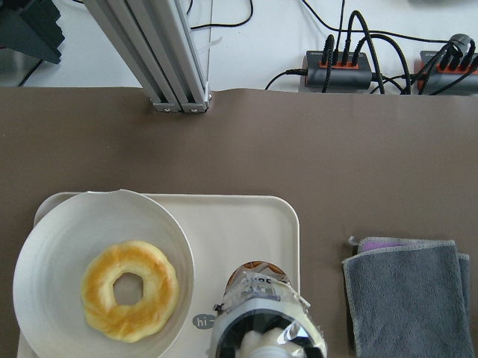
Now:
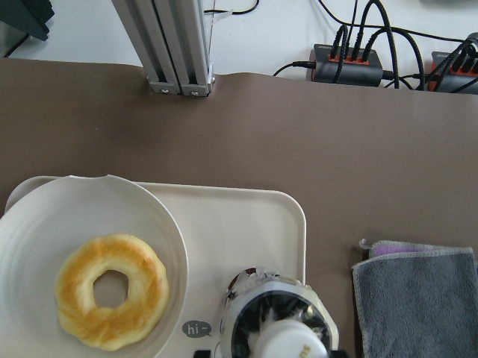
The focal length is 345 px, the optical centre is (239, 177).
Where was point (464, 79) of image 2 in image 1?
[452, 77]
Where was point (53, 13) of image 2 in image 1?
[63, 38]
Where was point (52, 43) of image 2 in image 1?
[64, 66]
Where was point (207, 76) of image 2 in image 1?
[203, 95]
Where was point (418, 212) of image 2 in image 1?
[403, 209]
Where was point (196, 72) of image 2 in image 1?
[192, 93]
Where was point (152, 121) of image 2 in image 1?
[157, 137]
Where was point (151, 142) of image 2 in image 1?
[157, 156]
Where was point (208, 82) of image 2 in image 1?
[205, 100]
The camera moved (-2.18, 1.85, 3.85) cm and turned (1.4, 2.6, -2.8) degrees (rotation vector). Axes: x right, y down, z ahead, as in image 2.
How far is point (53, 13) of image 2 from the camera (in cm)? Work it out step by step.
Match in image 1: (63, 38)
Lens distortion: small
Without the rotation = (63, 38) rotated by (-1.4, -2.6, 2.8) degrees = (52, 36)
Parallax in y = 36 − 13 = 23 px
Pixels from centre = 36 − 177 = -141 px
Depth = (focal length × move down − pixels from centre × move ahead) ÷ parallax = (345 × 1.85 − (-141) × 3.85) ÷ 23 = (638.25 − (-542.85)) ÷ 23 = 1181.1 ÷ 23 = 51.4 cm
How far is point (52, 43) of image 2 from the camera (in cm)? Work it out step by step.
Match in image 1: (64, 66)
Lens distortion: small
Without the rotation = (64, 66) rotated by (-1.4, -2.6, 2.8) degrees = (51, 64)
Parallax in y = 64 − 43 = 21 px
Pixels from centre = 64 − 177 = -113 px
Depth = (focal length × move down − pixels from centre × move ahead) ÷ parallax = (345 × 1.85 − (-113) × 3.85) ÷ 21 = (638.25 − (-435.05)) ÷ 21 = 1073.3 ÷ 21 = 51.1 cm
